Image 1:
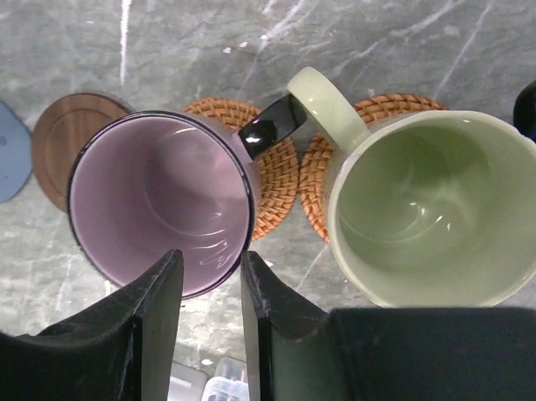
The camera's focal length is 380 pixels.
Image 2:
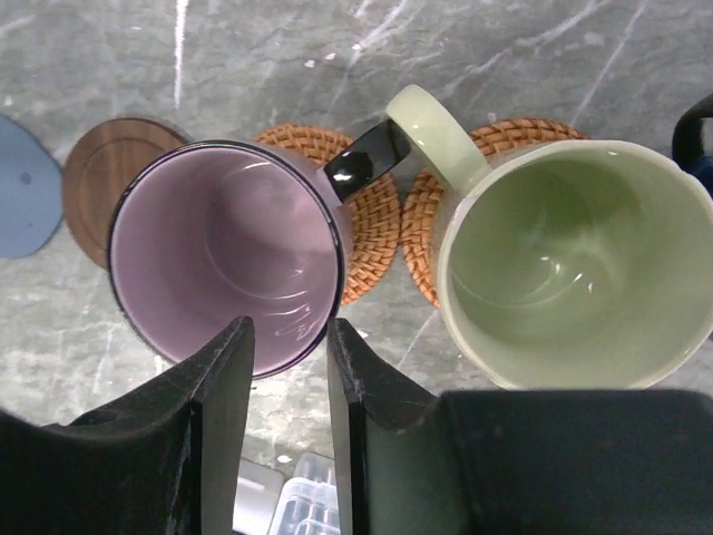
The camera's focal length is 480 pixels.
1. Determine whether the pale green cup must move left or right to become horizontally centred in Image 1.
Left
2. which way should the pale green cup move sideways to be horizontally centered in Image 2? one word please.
Left
